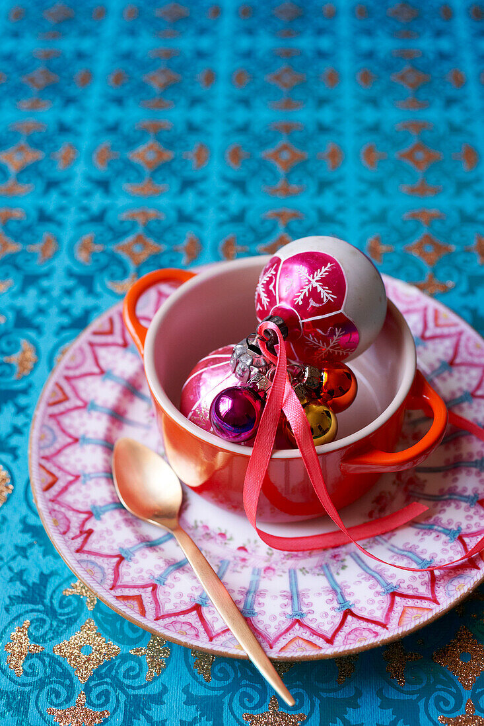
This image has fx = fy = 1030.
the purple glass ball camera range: 37cm
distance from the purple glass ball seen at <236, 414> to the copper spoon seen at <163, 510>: 6cm
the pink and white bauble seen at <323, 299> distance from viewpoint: 39cm
